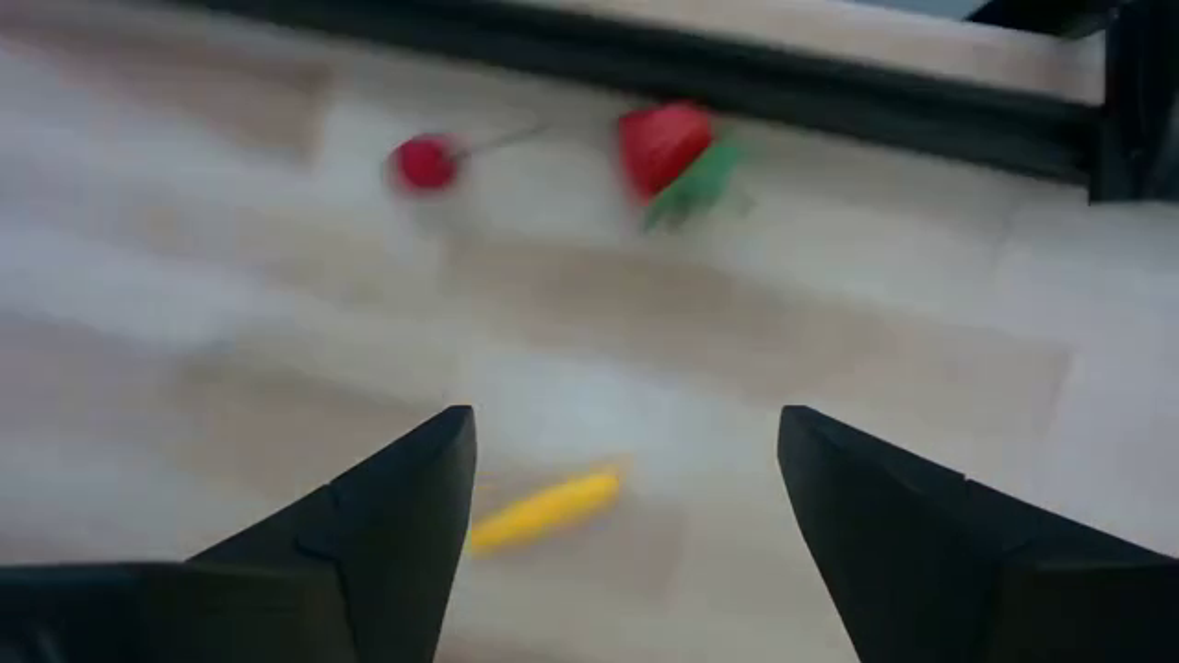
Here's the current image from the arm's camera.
Of the red strawberry seen at column 665, row 131 or the red berry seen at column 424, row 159, which would a right-moving sweep hit last? the red strawberry
Working right-to-left across the frame, which of the red strawberry seen at column 665, row 131 and the red berry gets handled last, the red strawberry seen at column 665, row 131 or the red berry? the red berry
